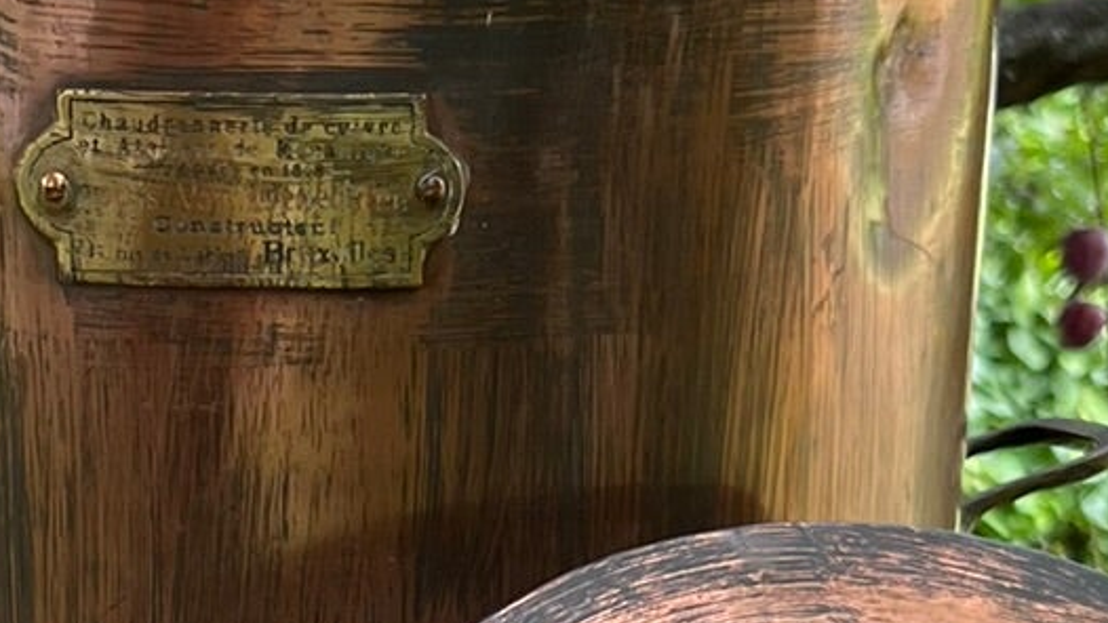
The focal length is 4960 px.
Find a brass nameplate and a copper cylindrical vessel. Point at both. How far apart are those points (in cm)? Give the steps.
Brass nameplate: pixel (243, 192), depth ≈ 76.0 cm
Copper cylindrical vessel: pixel (53, 508), depth ≈ 77.9 cm
Gap in the image plane ≈ 5.6 cm
Depth gap = 77.9 − 76.0 = 1.9 cm
Straight-line distance = √(gap in the image plane² + depth gap²) = √(5.6² + 1.9²) = 5.9 cm
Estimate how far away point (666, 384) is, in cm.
80.1
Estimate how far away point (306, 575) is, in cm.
78.7
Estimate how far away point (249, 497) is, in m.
0.781
